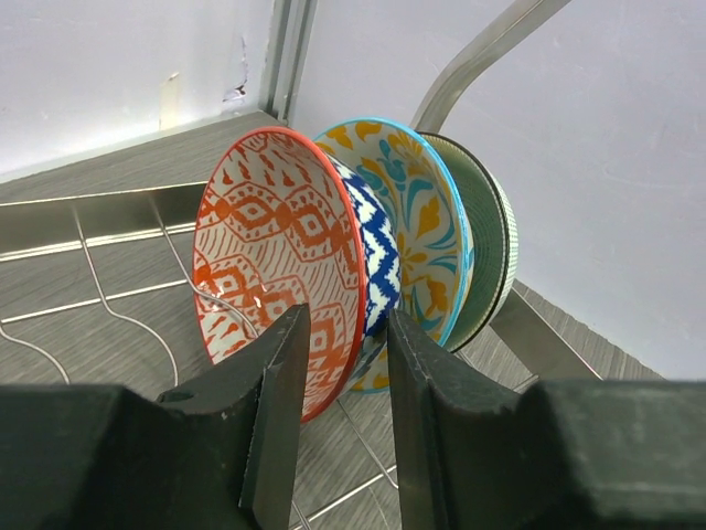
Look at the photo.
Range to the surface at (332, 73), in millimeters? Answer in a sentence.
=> The surface at (332, 73) is at a depth of 462 mm.
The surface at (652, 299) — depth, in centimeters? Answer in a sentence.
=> Looking through the camera, the surface at (652, 299) is about 38.3 cm away.
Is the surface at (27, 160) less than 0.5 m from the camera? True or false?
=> True
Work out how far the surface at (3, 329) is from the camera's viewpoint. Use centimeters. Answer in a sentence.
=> In camera coordinates, the surface at (3, 329) has a depth of 21.9 cm.
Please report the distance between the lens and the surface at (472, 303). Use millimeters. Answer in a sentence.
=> The camera sees the surface at (472, 303) at a depth of 185 mm.
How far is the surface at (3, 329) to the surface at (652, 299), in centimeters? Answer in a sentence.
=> The 3D distance between the surface at (3, 329) and the surface at (652, 299) comes to 47.6 cm.
